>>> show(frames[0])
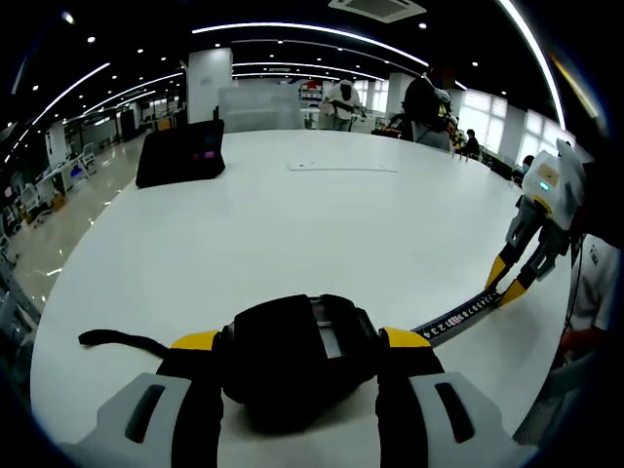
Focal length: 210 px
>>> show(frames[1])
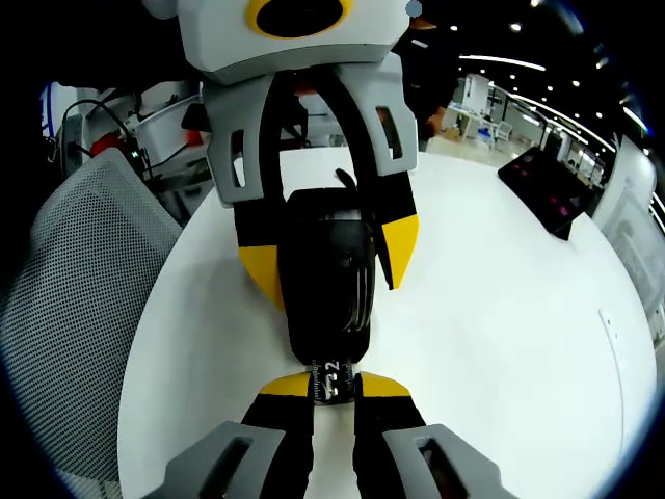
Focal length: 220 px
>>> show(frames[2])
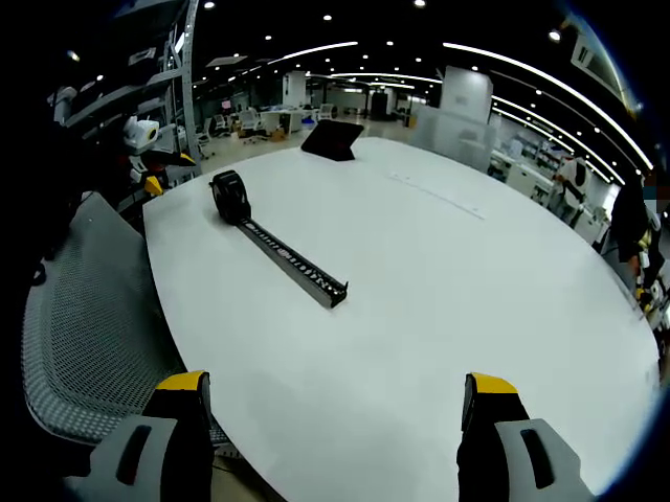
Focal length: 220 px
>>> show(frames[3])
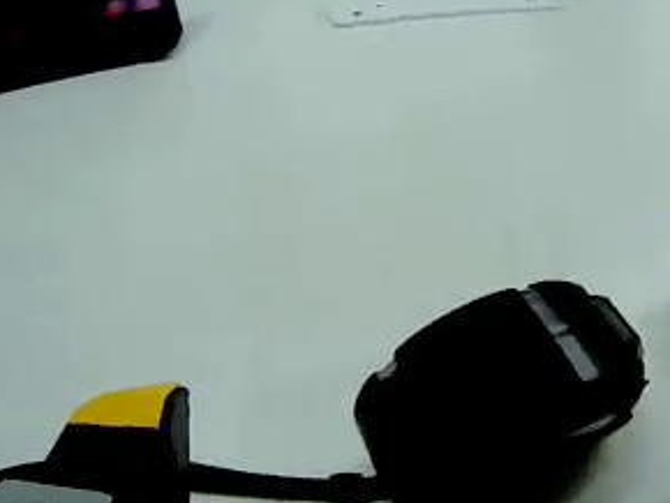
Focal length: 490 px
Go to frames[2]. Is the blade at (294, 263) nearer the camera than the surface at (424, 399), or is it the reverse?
The surface at (424, 399), it seems.
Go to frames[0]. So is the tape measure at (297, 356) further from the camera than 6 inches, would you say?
no
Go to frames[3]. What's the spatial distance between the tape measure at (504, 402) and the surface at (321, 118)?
Around 10.3 inches.
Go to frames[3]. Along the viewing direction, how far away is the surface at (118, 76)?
Estimated at 15.5 inches.
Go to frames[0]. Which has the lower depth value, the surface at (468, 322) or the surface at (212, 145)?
Should be the surface at (468, 322).
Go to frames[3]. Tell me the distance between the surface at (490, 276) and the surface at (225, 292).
5.0 inches or so.
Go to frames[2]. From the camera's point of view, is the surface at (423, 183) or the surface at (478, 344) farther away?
Probably the surface at (423, 183).
